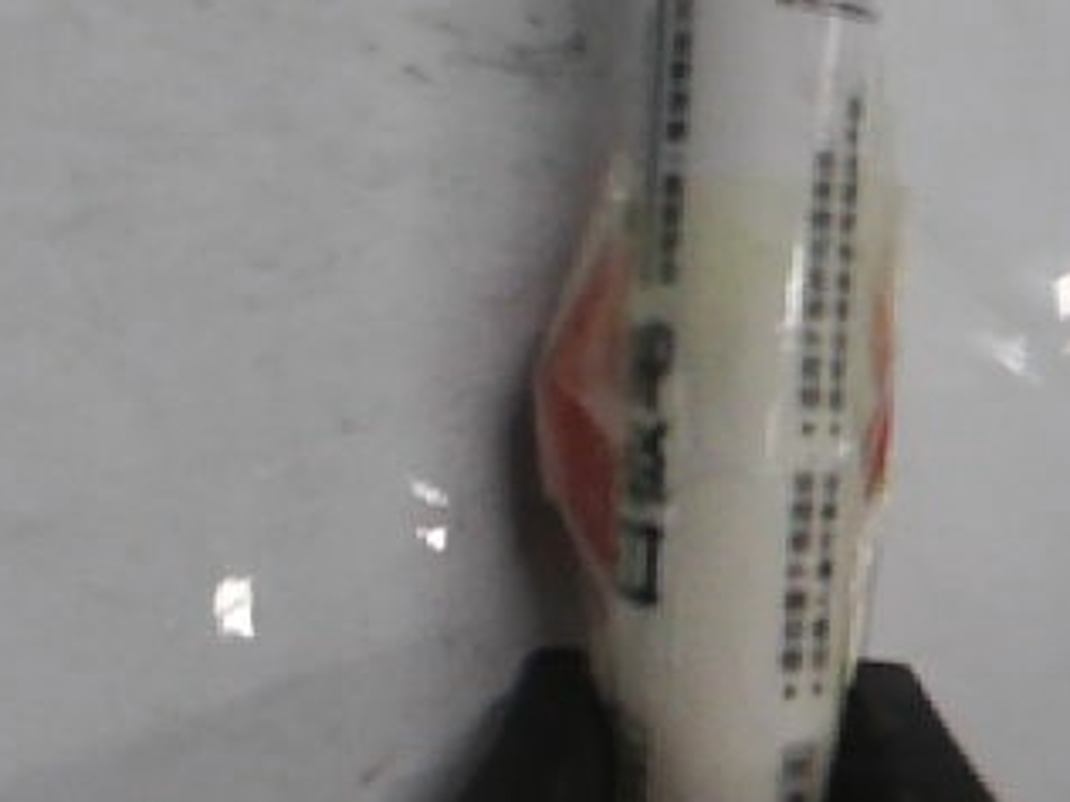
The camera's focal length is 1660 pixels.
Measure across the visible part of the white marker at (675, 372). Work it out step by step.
Real span ≈ 2.2 cm
Edges: (543, 366), (885, 382)
Span in pixels = sqrt((885 - 543)^2 + (382 - 366)^2) = 342 px
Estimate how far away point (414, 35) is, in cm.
12.7
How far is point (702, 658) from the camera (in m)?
0.095
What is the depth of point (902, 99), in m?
0.145
